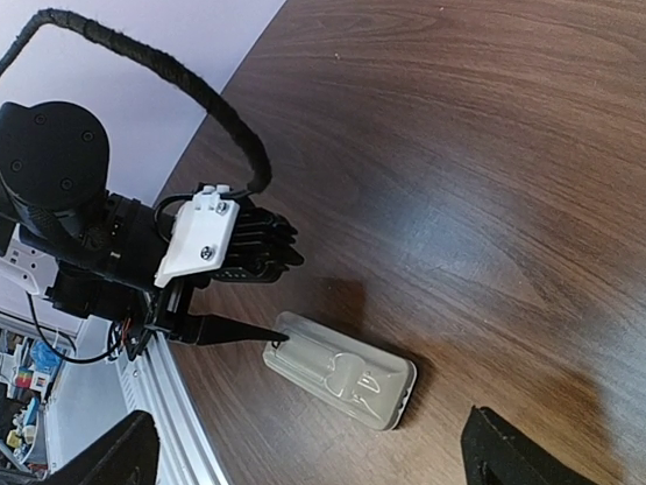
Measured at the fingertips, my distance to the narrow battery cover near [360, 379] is 15.3 centimeters.
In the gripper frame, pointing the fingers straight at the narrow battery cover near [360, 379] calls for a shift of 3.3 centimeters right and 9.6 centimeters down.
